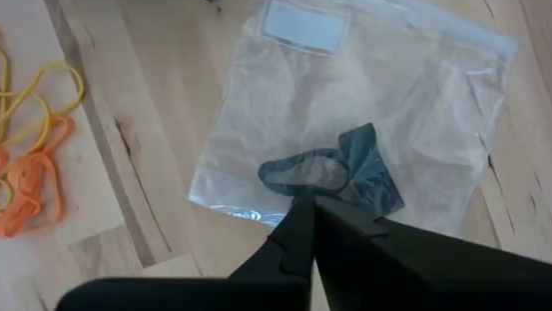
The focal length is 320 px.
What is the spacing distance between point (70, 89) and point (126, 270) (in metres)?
0.121

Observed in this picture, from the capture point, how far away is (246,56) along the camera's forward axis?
0.665 feet

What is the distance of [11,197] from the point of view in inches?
7.99

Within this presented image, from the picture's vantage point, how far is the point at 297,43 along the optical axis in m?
0.202

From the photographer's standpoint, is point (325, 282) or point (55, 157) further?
point (55, 157)

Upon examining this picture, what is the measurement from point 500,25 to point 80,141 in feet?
0.905

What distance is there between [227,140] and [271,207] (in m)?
0.050

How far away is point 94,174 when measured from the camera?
0.206 m

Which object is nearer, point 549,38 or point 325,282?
point 325,282

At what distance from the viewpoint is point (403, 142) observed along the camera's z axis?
20.1 centimetres

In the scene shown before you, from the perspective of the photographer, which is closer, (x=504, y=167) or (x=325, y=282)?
(x=325, y=282)

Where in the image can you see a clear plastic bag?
(378,122)

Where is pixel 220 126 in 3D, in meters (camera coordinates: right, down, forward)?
(-0.035, -0.018, 0.204)

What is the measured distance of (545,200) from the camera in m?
0.200

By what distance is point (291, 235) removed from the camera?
0.245ft

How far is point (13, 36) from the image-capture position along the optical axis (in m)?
0.206

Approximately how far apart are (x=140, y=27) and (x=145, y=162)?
0.085m

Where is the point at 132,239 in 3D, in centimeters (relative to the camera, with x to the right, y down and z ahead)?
(-9.2, 5.3, 20.6)
